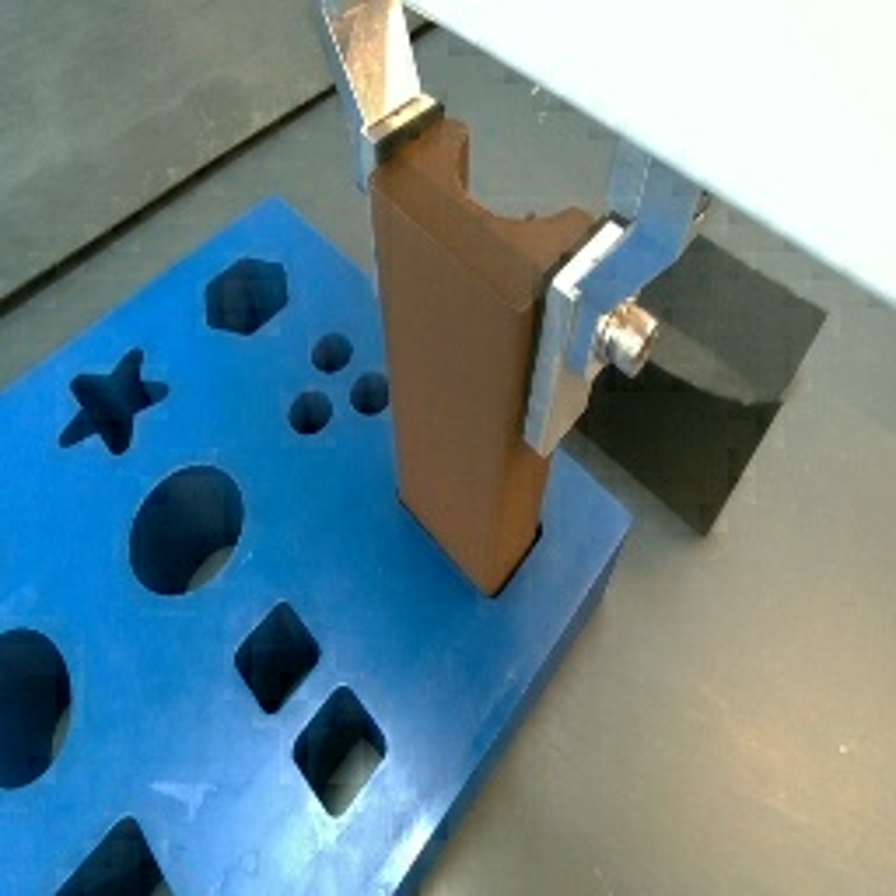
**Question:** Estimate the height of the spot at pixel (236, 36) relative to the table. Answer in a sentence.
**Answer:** Relative to the table, the height of the spot at pixel (236, 36) is 4.4 cm.

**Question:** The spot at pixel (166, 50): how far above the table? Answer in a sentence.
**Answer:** Relative to the table, the height of the spot at pixel (166, 50) is 5.2 cm.

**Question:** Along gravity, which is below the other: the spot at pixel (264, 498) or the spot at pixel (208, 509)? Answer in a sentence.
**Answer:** The one that's lower is the spot at pixel (208, 509).

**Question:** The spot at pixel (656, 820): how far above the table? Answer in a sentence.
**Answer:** Measured up from the table, the spot at pixel (656, 820) is at 0.0 cm.

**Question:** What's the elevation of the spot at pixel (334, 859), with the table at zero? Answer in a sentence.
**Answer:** Measured up from the table, the spot at pixel (334, 859) is at 5.0 cm.

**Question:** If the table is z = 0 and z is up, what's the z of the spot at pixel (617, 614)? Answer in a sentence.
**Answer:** Relative to the table, the height of the spot at pixel (617, 614) is 0.0 cm.

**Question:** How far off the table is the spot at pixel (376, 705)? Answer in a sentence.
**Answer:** Relative to the table, the height of the spot at pixel (376, 705) is 4.9 cm.

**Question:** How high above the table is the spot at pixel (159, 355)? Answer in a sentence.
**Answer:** Measured up from the table, the spot at pixel (159, 355) is at 4.8 cm.

